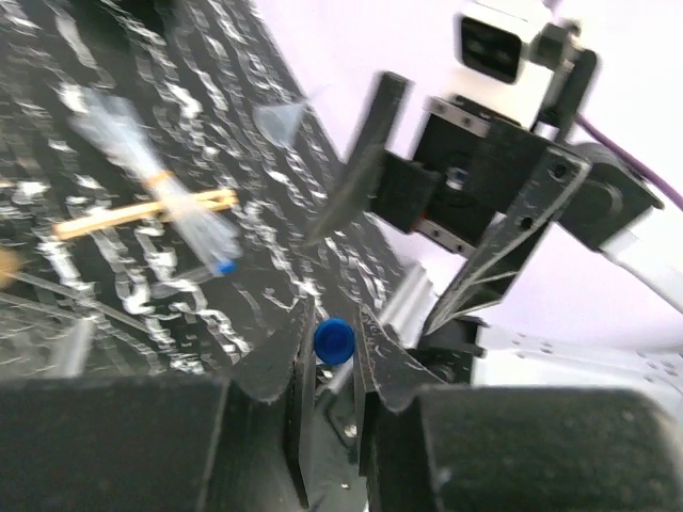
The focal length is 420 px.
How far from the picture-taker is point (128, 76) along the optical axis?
1.332 ft

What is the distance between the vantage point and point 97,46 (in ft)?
1.281

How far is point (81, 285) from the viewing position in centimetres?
30.2

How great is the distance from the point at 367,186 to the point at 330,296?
0.863 ft

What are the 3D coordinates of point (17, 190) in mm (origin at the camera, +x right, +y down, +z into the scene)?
(-231, -49, 292)

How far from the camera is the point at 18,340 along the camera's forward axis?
0.258 metres

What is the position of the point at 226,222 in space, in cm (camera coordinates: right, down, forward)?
(-12.2, -4.0, 43.8)

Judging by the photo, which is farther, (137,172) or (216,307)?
(216,307)

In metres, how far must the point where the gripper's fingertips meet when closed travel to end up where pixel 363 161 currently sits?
0.144

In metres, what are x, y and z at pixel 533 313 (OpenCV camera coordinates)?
(0.338, 0.095, 0.737)

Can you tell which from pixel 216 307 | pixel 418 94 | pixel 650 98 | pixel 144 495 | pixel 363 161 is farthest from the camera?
pixel 418 94

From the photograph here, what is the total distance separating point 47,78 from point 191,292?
0.696ft

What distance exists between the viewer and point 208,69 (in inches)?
19.90

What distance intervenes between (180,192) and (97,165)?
0.069 meters

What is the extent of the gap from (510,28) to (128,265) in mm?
314

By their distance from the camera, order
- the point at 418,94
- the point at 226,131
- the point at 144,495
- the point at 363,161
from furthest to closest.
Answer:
the point at 418,94
the point at 226,131
the point at 363,161
the point at 144,495

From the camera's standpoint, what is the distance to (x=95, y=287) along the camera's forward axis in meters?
0.309

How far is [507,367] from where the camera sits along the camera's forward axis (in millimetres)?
408

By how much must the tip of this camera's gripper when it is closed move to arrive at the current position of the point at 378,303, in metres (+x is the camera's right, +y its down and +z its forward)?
(0.054, 0.045, 0.464)

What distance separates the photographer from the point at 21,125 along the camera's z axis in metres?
0.310

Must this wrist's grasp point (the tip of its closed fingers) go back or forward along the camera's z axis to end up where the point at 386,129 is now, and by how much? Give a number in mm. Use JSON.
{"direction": "forward", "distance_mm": 117}

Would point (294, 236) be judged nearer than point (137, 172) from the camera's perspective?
No

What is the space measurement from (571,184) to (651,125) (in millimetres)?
474

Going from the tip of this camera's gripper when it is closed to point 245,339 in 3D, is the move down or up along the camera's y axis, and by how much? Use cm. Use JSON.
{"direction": "down", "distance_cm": 5.8}

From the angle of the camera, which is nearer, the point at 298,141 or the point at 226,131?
the point at 226,131

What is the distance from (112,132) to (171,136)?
0.292 ft

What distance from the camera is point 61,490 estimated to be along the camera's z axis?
29 mm
